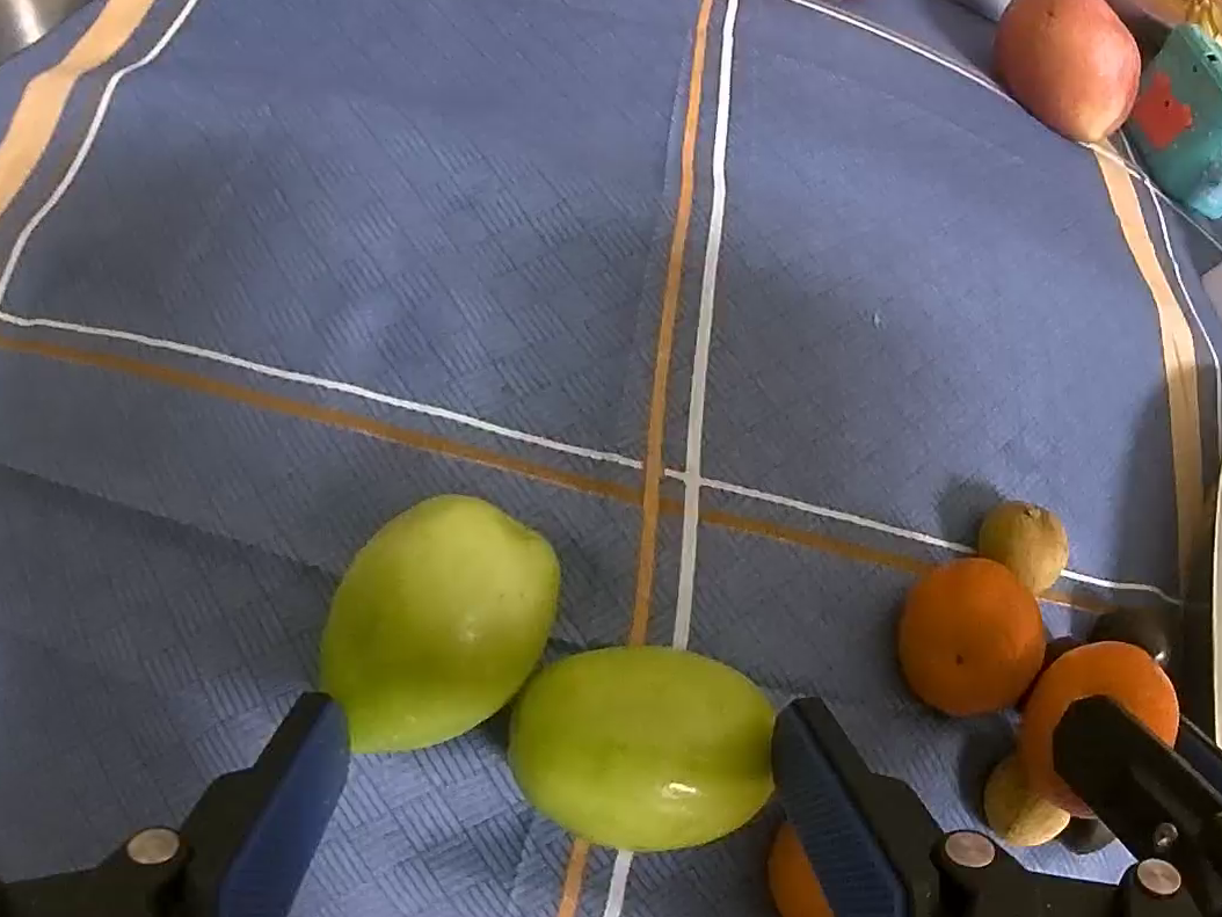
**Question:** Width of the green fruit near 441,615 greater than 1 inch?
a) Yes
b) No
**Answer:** a) Yes

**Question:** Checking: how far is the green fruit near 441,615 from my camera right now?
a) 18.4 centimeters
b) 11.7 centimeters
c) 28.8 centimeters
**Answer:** b) 11.7 centimeters

